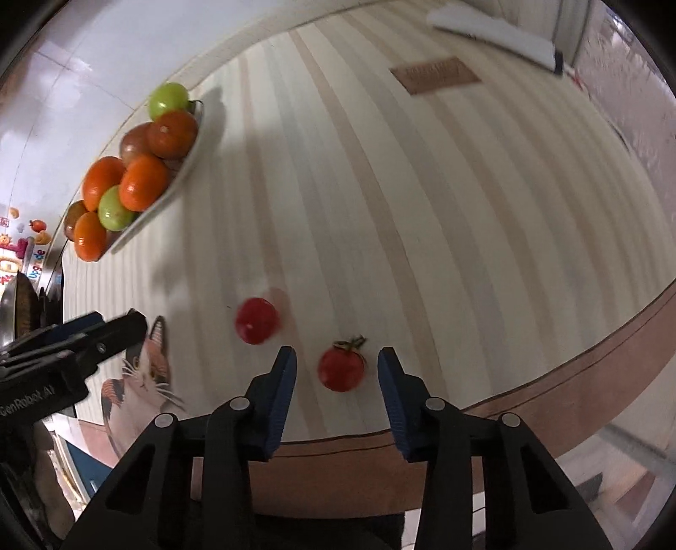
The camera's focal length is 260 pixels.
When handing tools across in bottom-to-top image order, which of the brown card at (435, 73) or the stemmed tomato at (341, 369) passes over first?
the stemmed tomato
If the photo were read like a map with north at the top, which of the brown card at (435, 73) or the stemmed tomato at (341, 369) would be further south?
the stemmed tomato
